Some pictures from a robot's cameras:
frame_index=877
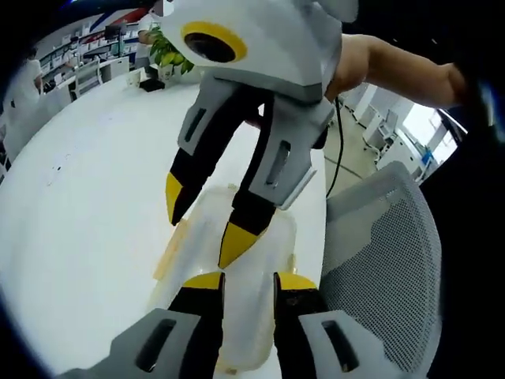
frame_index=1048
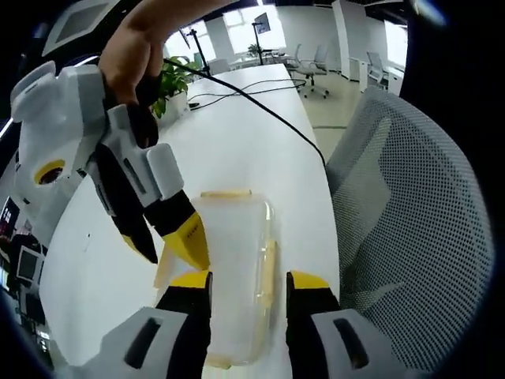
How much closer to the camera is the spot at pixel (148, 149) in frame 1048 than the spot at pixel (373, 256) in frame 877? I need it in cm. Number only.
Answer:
12.2
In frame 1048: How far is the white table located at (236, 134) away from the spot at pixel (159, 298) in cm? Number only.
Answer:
39.5
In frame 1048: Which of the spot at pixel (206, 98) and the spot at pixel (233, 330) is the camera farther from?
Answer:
spot at pixel (206, 98)
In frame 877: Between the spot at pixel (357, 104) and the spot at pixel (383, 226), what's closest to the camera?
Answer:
spot at pixel (383, 226)
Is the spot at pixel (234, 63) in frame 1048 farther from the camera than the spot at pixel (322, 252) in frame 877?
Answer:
Yes.
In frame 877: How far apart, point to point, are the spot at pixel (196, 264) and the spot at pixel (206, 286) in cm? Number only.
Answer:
11.5
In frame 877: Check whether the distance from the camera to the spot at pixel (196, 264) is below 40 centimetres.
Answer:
Yes.
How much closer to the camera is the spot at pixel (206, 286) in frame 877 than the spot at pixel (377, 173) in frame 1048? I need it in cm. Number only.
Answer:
10.0
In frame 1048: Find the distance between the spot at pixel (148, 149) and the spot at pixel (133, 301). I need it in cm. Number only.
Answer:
26.4
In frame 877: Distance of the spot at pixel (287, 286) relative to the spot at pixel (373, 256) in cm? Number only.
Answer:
20.7
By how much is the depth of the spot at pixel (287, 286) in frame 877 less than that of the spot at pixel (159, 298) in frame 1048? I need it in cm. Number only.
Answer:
9.8
